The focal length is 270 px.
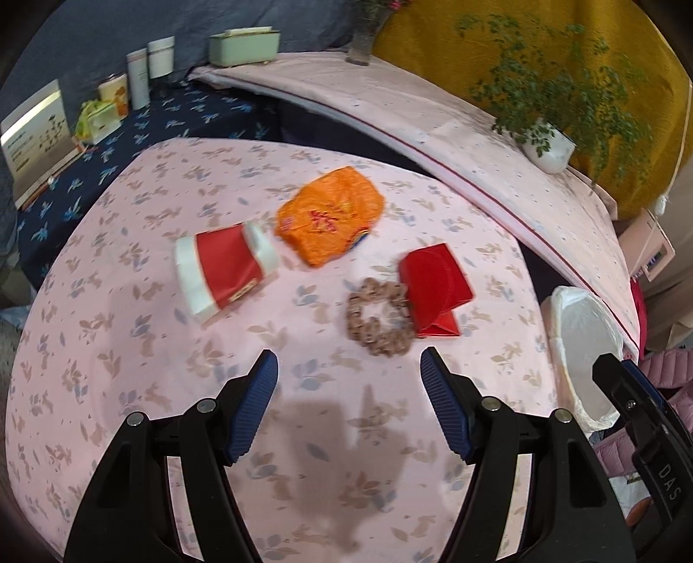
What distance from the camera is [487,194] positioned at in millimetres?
379

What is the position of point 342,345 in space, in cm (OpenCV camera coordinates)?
(-0.4, 5.5, 22.6)

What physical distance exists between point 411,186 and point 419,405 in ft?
1.008

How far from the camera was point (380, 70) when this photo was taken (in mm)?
775

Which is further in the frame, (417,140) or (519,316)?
(417,140)

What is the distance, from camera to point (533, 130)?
1.681 feet

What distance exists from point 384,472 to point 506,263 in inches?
12.31

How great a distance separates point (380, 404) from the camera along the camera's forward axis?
203 mm

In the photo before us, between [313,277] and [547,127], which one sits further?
[547,127]

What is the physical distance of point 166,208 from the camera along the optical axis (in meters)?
0.272

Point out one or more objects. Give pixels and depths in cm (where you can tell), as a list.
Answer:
- red paper box (433, 288): 22.9 cm
- pink floral table (130, 347): 17.7 cm
- beige scrunchie (377, 318): 22.7 cm
- red-and-white carton (223, 271): 20.1 cm
- dark blue cloth (130, 143)
- orange packet (331, 215): 27.4 cm

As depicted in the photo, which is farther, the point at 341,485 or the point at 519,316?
the point at 519,316

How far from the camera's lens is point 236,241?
222mm

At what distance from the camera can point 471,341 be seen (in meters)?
0.253

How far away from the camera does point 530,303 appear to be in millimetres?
302

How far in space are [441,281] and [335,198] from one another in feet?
0.521

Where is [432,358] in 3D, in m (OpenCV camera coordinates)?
(0.036, 0.033, 0.106)

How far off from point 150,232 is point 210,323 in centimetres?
15.3
